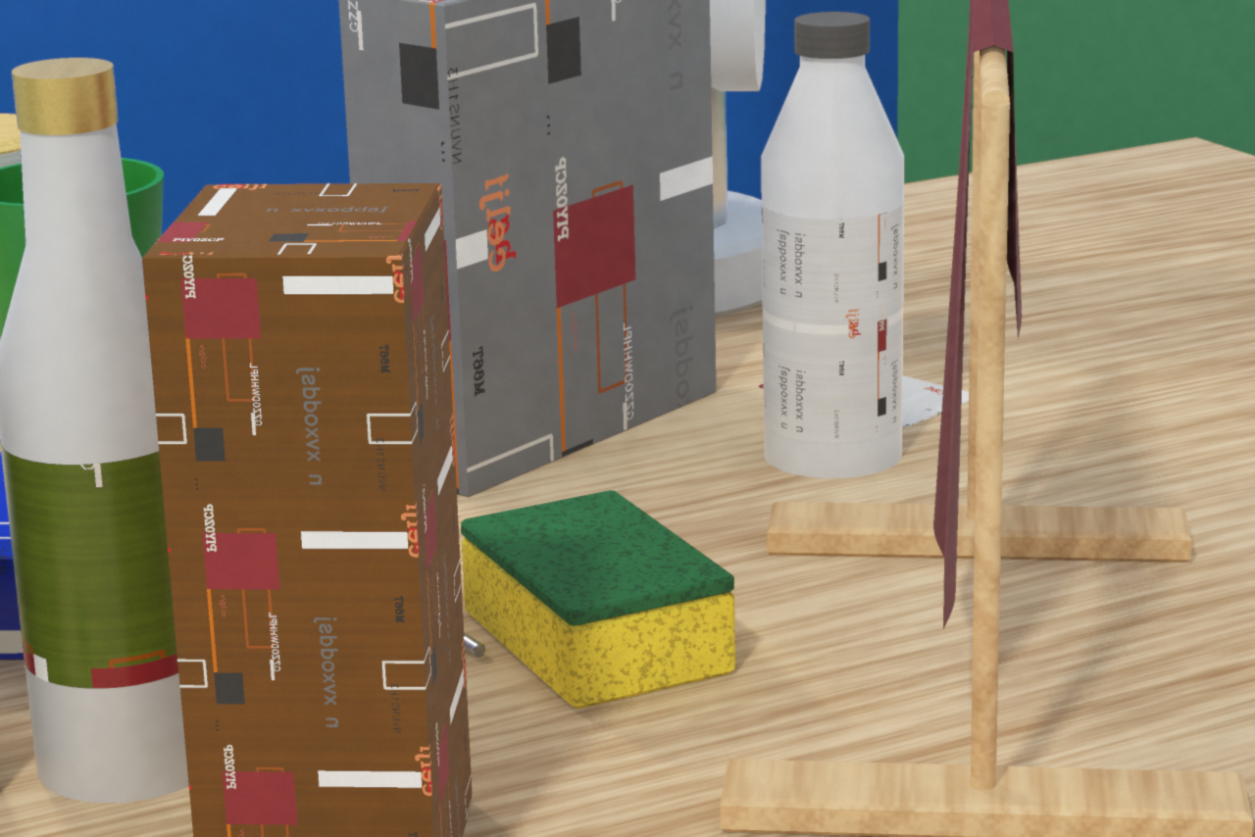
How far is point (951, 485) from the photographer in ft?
2.835

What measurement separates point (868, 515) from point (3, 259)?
0.390 meters

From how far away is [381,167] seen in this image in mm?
1097

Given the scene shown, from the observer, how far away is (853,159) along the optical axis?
1086 millimetres

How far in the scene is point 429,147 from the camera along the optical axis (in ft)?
3.531

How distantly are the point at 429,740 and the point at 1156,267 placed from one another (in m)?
0.729

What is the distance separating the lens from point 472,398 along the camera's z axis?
110.7 cm

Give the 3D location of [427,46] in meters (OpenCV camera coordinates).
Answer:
(-0.078, -0.145, 1.062)

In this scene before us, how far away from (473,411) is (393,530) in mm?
359

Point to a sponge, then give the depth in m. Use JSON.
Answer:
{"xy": [598, 597], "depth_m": 0.923}

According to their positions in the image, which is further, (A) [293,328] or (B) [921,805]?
(B) [921,805]

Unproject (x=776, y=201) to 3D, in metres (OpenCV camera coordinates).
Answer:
(0.060, -0.088, 1.102)

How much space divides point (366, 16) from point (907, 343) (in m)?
0.343

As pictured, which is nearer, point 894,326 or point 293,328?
point 293,328

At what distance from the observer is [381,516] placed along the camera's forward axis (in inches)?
29.55

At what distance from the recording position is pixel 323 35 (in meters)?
1.776

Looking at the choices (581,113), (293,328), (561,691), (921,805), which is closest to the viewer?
(293,328)

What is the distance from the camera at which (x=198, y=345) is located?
738mm
